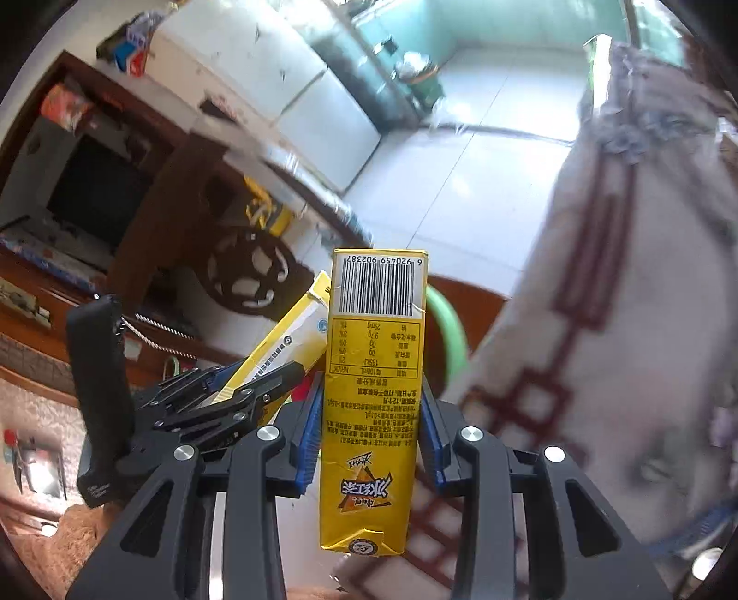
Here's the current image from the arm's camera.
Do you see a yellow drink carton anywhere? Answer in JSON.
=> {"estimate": true}
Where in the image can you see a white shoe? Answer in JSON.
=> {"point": null}
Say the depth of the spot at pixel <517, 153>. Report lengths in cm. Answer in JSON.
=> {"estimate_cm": 104.6}
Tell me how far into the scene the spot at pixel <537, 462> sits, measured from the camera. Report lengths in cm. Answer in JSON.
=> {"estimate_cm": 6.4}
